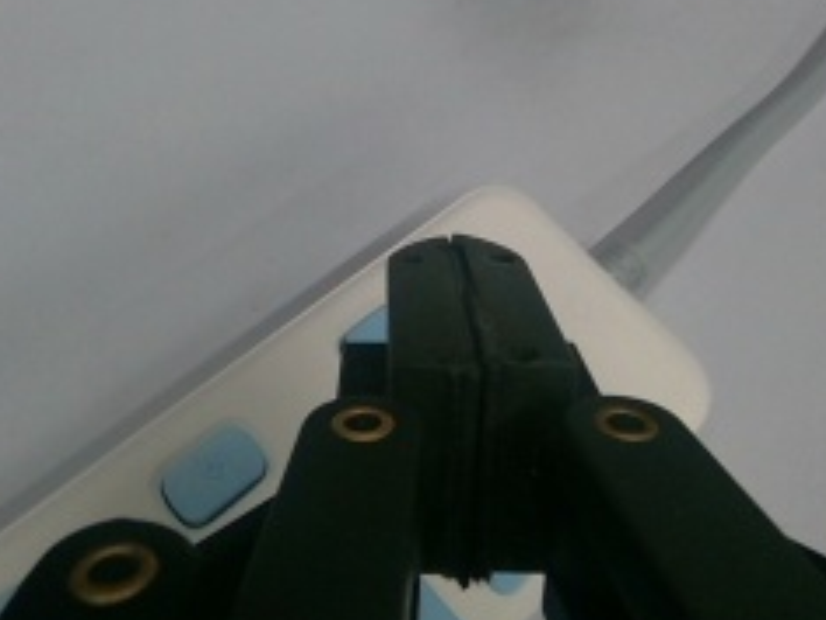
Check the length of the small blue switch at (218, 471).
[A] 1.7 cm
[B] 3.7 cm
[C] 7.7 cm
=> [A] 1.7 cm
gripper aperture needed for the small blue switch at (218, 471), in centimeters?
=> 1.1 cm
